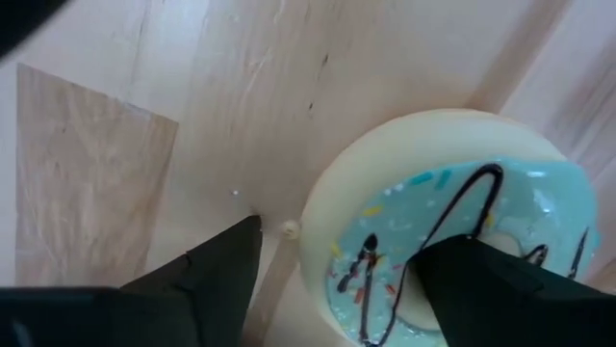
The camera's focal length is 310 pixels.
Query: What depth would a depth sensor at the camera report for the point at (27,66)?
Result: 86 mm
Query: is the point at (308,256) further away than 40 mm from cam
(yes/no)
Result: yes
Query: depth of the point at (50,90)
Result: 89 mm
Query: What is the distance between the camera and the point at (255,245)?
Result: 97 mm
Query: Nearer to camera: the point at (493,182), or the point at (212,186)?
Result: the point at (493,182)
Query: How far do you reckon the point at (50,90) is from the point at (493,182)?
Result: 122 mm
